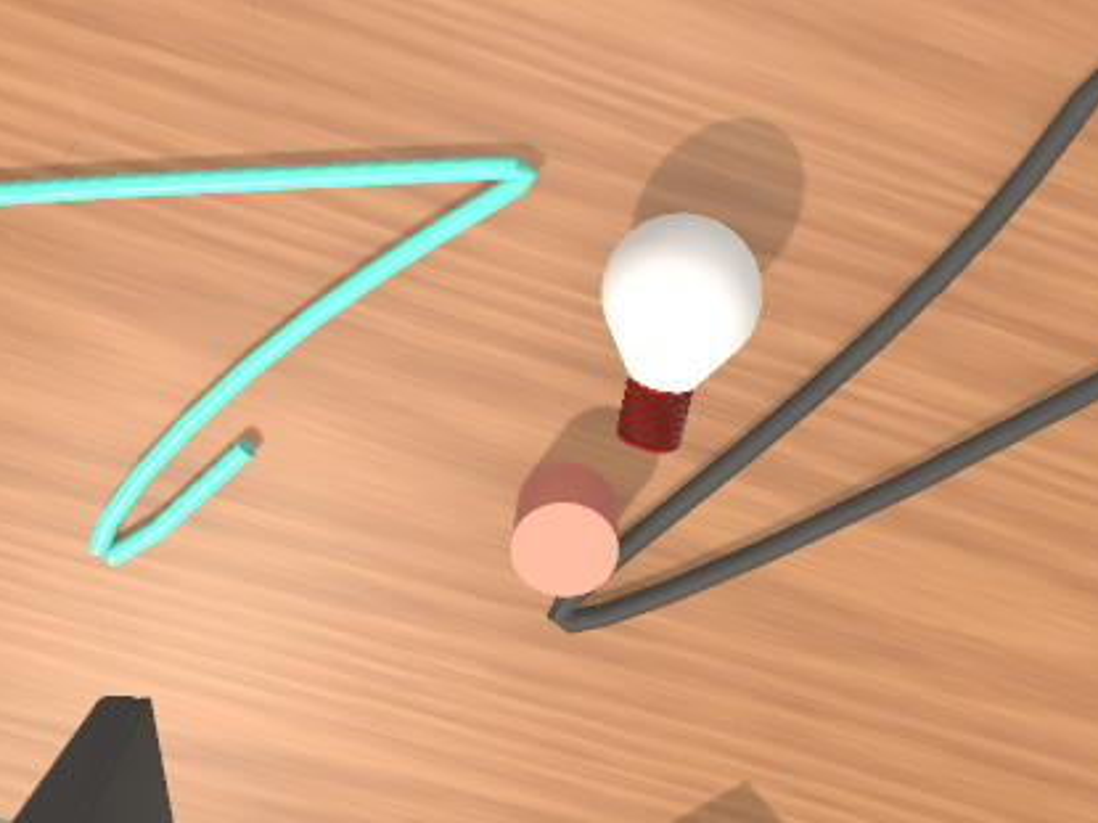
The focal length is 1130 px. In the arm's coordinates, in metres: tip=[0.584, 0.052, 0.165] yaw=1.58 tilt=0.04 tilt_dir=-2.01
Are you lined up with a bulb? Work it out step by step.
Bulb: pixel (675, 318)
Going straight down, the gripper lands at: (634, 369)
Error right in the image ≈ 0.007 m
Error up in the image ≈ 0.014 m
Image right, in the arm's axes = (cos(yaw), sin(yaw)) = (cos(1.58), sin(1.58)) = (-0.009, 1.000)
Image up, in the arm's axes = (-sin(yaw), cos(yaw)) = (-1.000, -0.009)
Move = error right × image right + error up × image up = 0.007 × (-0.009, 1.000) + 0.014 × (-1.000, -0.009) = (-0.014, 0.007) m
Goal = tip + move = (0.584, 0.052) + (-0.014, 0.007) = (0.570, 0.059) m
Distance to move = √((-0.014)² + 0.007²) = 0.016 m
Lined up (within 0.02 m)? 0.016 < 0.02, so yes
